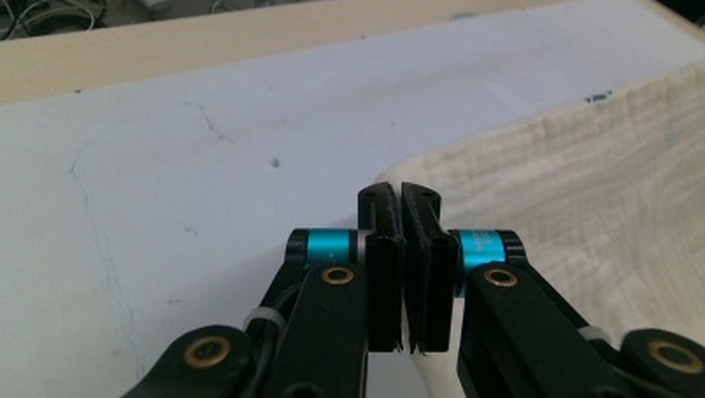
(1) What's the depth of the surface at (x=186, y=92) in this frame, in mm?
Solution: 238
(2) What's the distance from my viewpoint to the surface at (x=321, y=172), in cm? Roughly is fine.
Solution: 22
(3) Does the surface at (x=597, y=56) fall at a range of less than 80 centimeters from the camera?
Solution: Yes
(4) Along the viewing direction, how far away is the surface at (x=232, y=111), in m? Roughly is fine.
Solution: 0.23
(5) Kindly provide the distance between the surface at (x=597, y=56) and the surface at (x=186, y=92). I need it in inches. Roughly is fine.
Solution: 15
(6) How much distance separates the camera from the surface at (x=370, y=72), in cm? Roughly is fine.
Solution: 28
